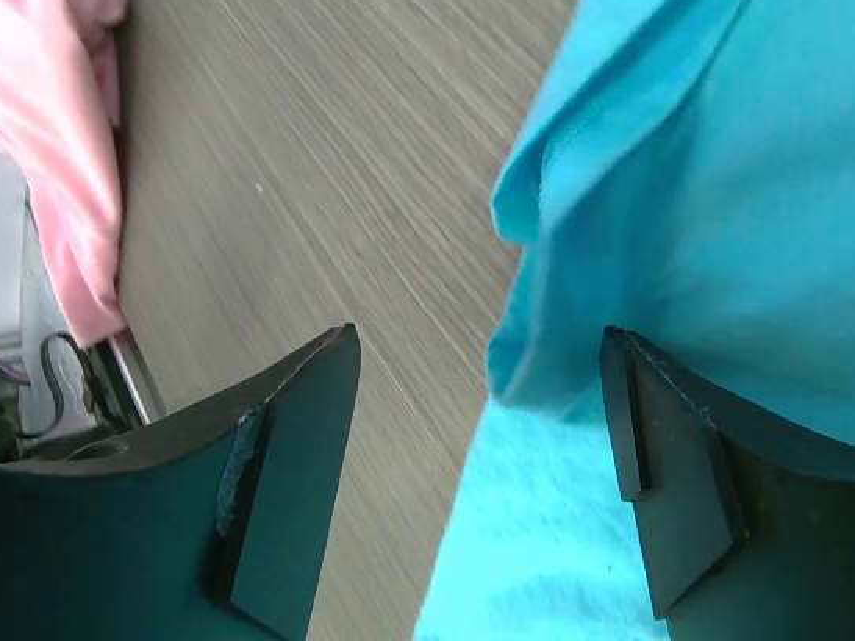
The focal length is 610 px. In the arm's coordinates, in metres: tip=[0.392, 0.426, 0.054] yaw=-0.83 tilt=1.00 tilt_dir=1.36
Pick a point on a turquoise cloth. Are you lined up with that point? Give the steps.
Turquoise cloth: at (744, 175)
Where the gripper would land if lowered straight down: (525, 327)
Error right in the picture: about 0.051 m
Error up in the picture: about 0.039 m
Picture right, in the arm's axes = (cos(yaw), sin(yaw)) = (cos(-0.83), sin(-0.83)) = (0.675, -0.738)
Picture up, in the arm's axes = (-sin(yaw), cos(yaw)) = (0.738, 0.675)
Move = error right * picture right + error up * picture up = 0.051 * (0.675, -0.738) + 0.039 * (0.738, 0.675) = (0.063, -0.011) m
Goal = tip + move = (0.392, 0.426) + (0.063, -0.011) = (0.455, 0.415) m
Distance to move = sqrt(0.063^2 + (-0.011)^2) = 0.064 m
Lined up (within 0.02 m)? 0.064 >= 0.02, so no
